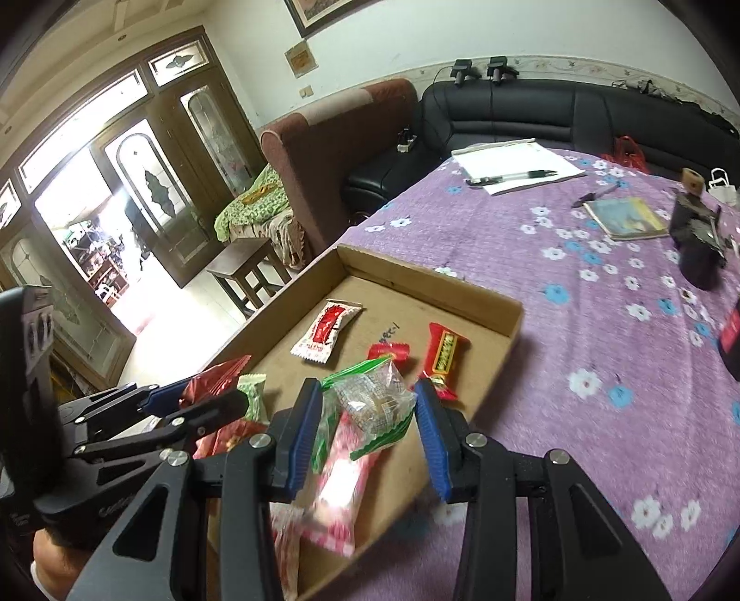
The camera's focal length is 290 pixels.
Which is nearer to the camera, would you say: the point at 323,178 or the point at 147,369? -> the point at 323,178
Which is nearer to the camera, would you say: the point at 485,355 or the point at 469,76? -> the point at 485,355
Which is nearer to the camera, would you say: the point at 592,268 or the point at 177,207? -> the point at 592,268
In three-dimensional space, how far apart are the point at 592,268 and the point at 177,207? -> about 3198 millimeters
